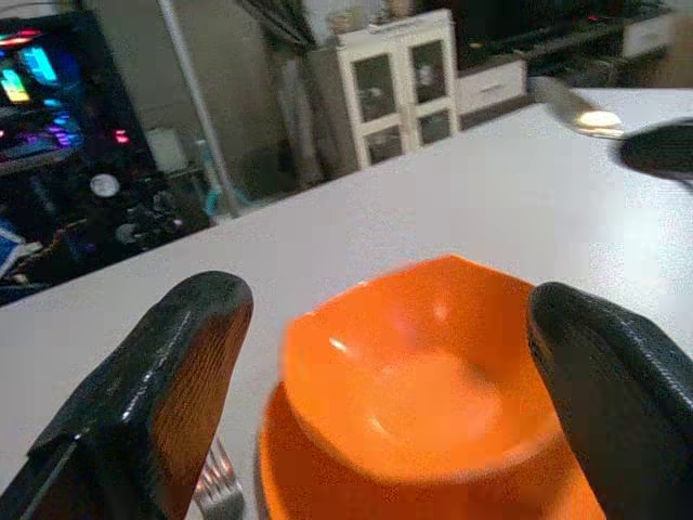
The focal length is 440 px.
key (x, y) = can't see any key
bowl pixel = (x=418, y=375)
